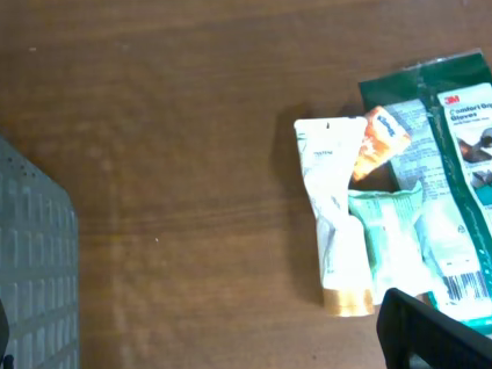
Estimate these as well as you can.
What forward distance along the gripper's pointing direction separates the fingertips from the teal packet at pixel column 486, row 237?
25.3 centimetres.
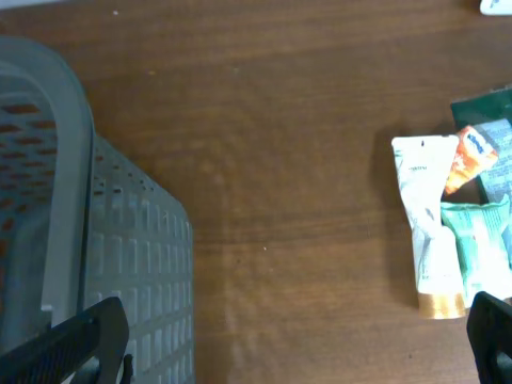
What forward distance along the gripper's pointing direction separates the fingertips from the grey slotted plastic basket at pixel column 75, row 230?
7.0 centimetres.
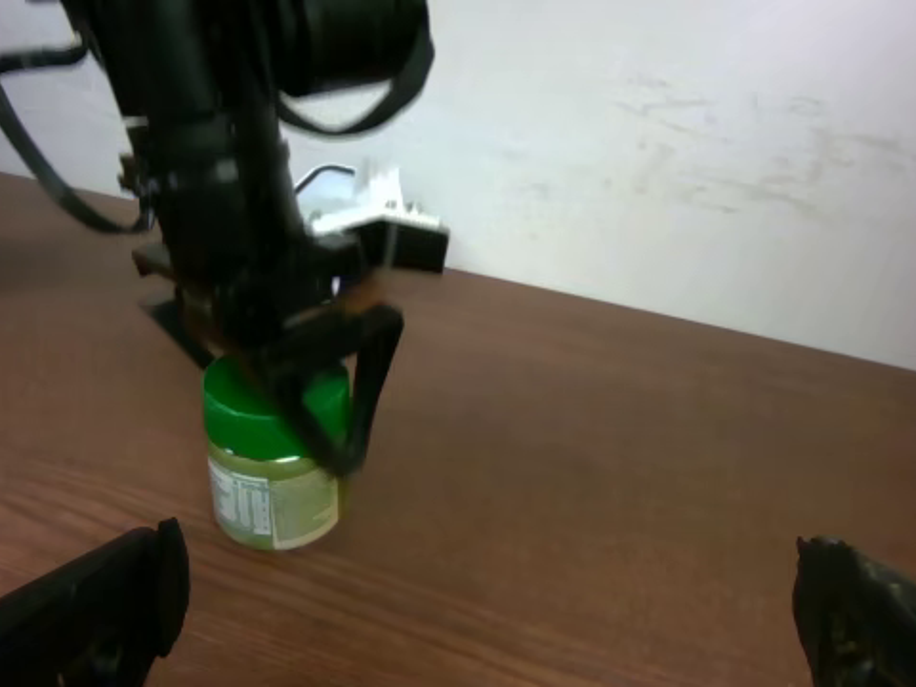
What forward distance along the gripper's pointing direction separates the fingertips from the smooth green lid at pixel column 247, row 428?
15.1 centimetres.
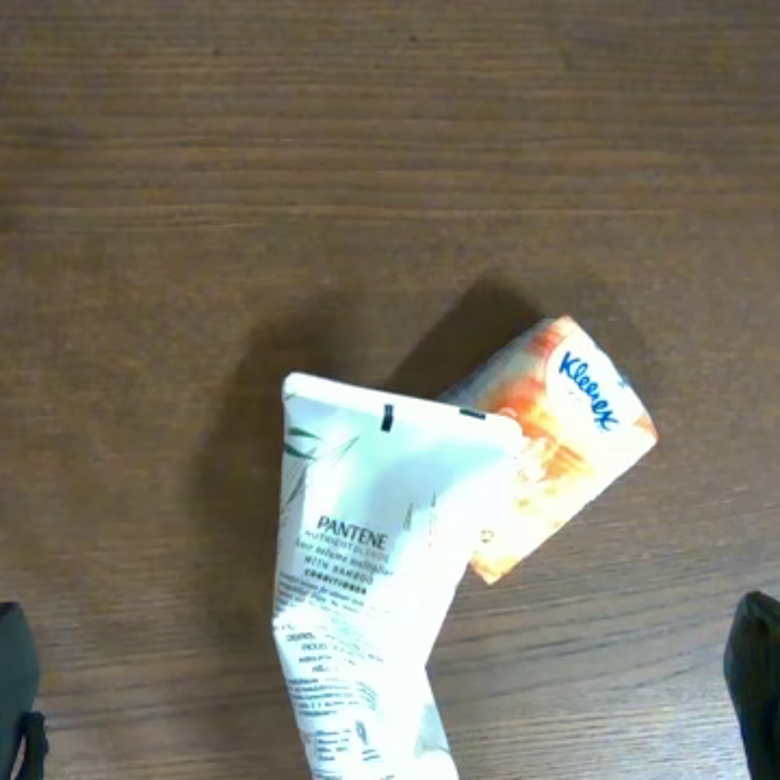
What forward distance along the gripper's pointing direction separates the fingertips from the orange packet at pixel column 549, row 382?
12.6 centimetres.
